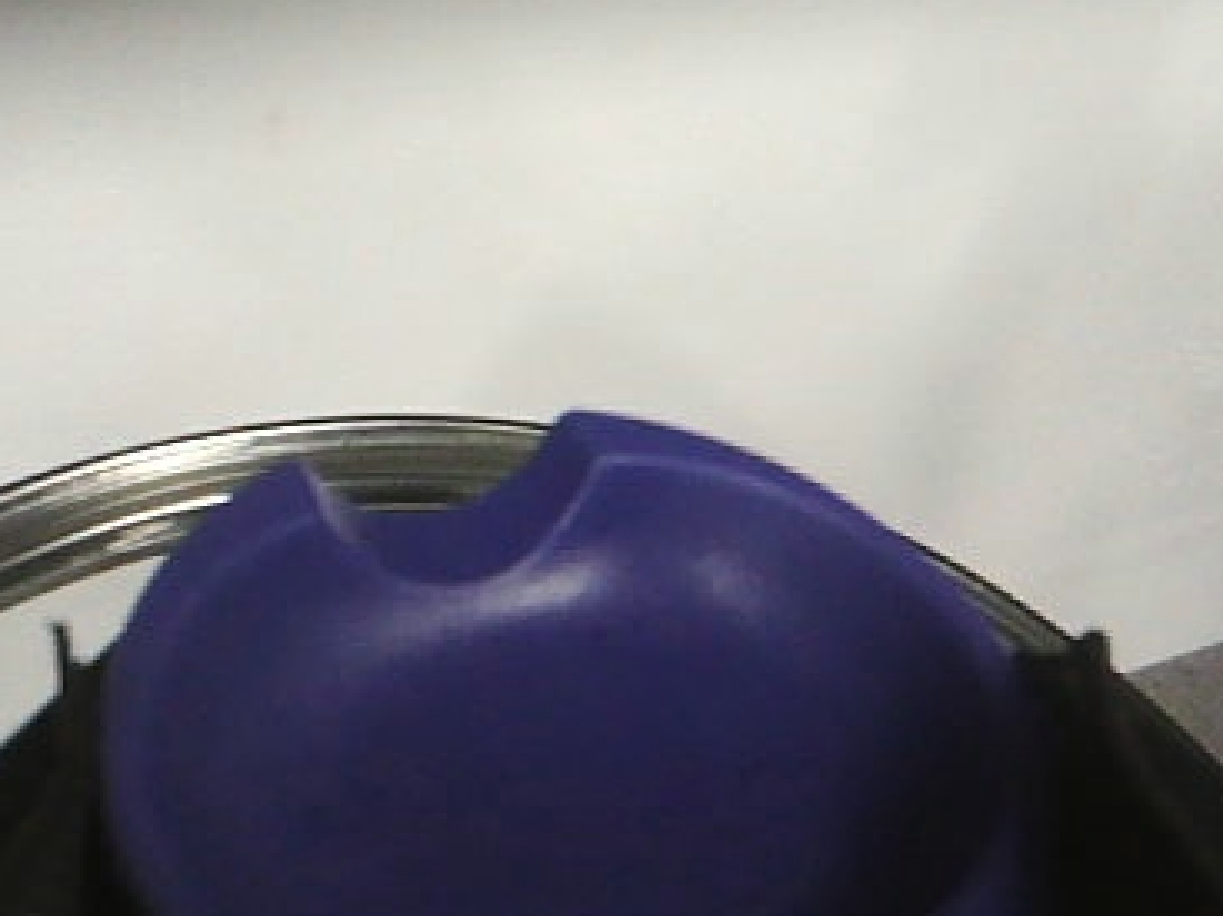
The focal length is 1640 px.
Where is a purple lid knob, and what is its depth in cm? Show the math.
Position in the image: (574, 811)
Edge pixels: (108, 782), (1034, 782)
Apparent span = 1034 − 108 = 926 px
Real span ≈ 5.8 cm
Distance from the camera = focal length × real span ÷ apparent span = 1640 × 5.8 ÷ 926 = 10.3 cm
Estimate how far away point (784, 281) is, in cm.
40.7
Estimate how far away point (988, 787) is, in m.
0.106
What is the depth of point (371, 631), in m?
0.106
